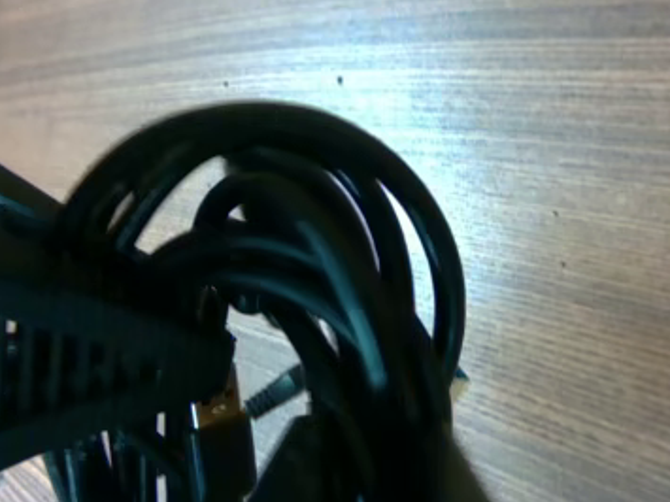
Let me know the depth of point (559,284).
Answer: about 8.8 inches
Find the distance between point (538,91) and the camera.
Answer: about 9.4 inches
Compute the depth of point (653,170) in camera coordinates.
Answer: about 8.2 inches
What depth would a depth sensor at the camera report for point (329,233)?
Answer: about 4.1 inches
Depth comparison between point (240,351) and point (146,210): which is farther?
Answer: point (240,351)
Tell me the distance from the camera to point (229,412).
Answer: about 5.3 inches
In the actual world, point (653,170) is how far from point (229,412)?
Answer: about 6.5 inches
Tell me how far it is between point (559,284) and point (240,351).
Answer: about 6.7 inches
